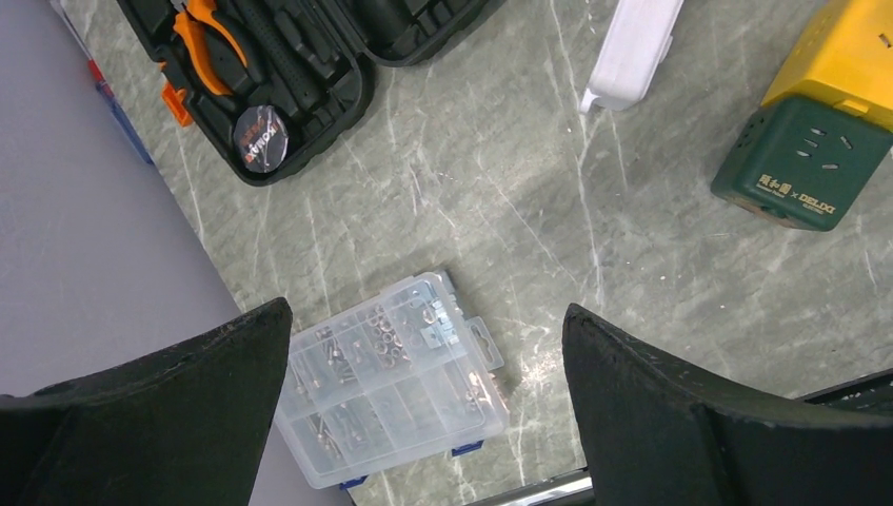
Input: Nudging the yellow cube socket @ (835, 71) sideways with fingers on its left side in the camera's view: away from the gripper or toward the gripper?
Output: Away from the gripper.
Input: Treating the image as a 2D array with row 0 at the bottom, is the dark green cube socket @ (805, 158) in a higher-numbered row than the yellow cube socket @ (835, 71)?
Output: No.
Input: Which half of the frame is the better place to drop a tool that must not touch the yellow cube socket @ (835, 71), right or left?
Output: Left.
